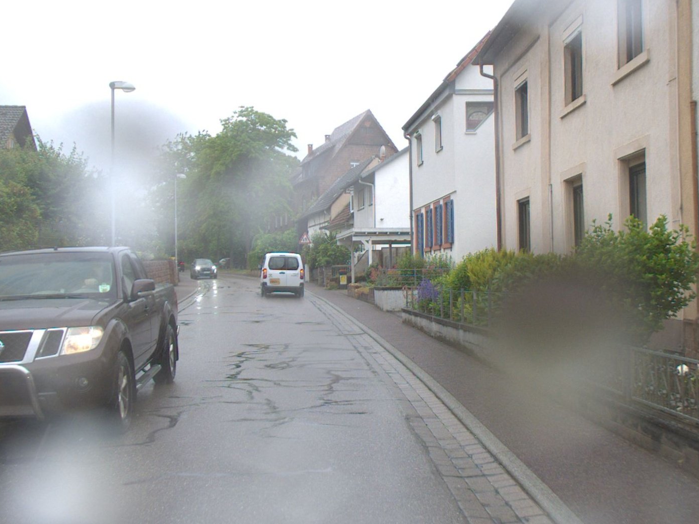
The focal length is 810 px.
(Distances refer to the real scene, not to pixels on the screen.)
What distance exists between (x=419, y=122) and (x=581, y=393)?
25.1 meters

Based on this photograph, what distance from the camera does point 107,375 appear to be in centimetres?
694

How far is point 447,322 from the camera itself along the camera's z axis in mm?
14436

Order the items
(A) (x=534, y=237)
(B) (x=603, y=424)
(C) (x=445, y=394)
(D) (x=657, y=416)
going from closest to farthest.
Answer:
(D) (x=657, y=416), (B) (x=603, y=424), (C) (x=445, y=394), (A) (x=534, y=237)

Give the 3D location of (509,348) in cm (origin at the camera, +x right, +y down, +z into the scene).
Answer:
(205, 105, 1041)

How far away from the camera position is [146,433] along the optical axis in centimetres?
737

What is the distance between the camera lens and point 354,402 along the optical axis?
902 centimetres

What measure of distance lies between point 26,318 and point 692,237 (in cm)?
760

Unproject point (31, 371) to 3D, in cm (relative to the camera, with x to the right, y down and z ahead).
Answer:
(-258, 85, 663)

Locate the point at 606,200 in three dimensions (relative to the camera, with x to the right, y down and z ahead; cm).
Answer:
(413, -94, 1302)

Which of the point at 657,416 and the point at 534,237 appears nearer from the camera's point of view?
the point at 657,416

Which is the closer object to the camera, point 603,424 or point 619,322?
point 603,424

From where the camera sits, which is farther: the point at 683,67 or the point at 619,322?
the point at 683,67

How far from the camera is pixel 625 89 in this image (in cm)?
1218

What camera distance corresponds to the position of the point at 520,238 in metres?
18.8

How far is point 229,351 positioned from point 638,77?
7806mm

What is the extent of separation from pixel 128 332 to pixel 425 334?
9.85m

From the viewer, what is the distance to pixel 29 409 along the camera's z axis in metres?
6.66

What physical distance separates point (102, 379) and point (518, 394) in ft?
15.3

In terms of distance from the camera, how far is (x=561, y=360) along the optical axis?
8822 millimetres

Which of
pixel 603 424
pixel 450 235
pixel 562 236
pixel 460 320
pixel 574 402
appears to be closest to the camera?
pixel 603 424

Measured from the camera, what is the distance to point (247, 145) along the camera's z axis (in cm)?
7690

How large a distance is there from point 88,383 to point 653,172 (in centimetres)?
793
